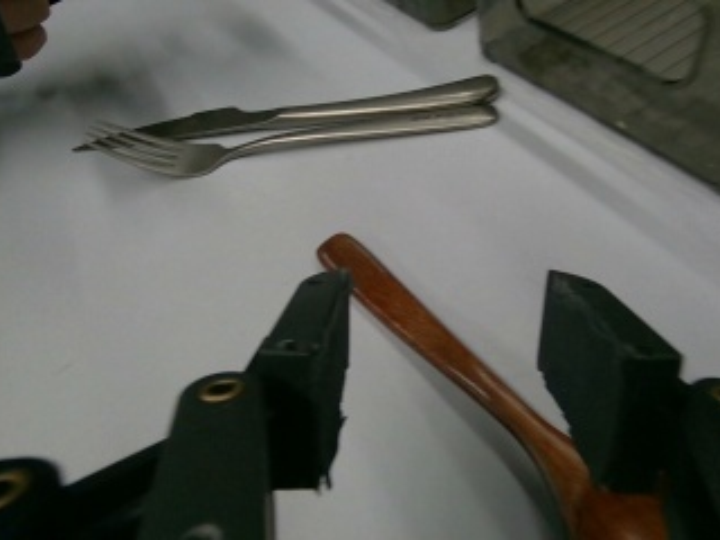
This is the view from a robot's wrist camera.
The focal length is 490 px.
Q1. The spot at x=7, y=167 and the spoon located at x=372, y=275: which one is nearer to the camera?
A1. It's the spoon located at x=372, y=275.

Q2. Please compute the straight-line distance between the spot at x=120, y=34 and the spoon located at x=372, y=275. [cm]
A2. ~31.4 cm

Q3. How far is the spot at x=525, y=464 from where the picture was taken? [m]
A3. Depth: 0.130 m.

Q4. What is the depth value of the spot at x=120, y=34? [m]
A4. The spot at x=120, y=34 sits about 0.367 m away.

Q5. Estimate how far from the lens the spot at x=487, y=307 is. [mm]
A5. Depth: 161 mm.

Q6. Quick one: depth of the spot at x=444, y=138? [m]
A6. The depth is 0.215 m.

